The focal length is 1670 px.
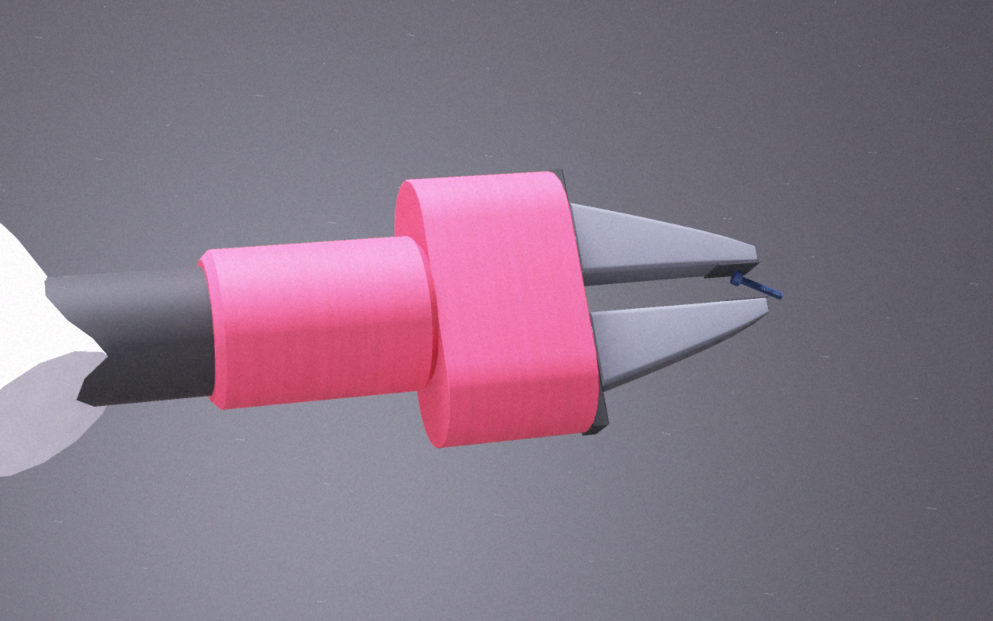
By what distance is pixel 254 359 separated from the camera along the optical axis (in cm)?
54.6

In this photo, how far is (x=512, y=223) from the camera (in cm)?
58.2

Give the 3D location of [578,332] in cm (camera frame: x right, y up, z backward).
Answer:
(2.8, -0.8, -57.5)

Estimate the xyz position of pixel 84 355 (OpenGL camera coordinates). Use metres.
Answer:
(-0.130, -0.014, -0.527)

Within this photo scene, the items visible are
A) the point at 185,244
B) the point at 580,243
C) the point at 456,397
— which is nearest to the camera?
the point at 456,397

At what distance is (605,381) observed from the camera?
588 millimetres

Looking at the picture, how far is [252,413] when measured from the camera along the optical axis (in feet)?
5.070

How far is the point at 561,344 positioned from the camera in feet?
1.878

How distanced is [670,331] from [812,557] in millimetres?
937

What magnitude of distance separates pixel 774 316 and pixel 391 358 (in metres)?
1.091

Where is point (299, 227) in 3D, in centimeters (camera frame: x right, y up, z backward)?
(-19.5, 8.2, -164.8)

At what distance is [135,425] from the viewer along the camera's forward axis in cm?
153.6

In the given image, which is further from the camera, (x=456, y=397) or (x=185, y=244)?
(x=185, y=244)

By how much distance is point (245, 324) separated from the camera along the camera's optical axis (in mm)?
543

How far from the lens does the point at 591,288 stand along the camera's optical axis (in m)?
1.620

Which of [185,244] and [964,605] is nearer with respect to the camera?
[964,605]

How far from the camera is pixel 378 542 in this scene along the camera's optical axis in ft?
4.870

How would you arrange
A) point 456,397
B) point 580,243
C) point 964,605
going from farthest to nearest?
1. point 964,605
2. point 580,243
3. point 456,397

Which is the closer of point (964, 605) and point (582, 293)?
point (582, 293)

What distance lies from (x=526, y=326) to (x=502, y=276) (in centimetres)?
1.9

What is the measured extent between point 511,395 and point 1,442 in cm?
16.7

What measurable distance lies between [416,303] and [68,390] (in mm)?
117

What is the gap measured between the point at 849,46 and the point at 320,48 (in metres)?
0.562
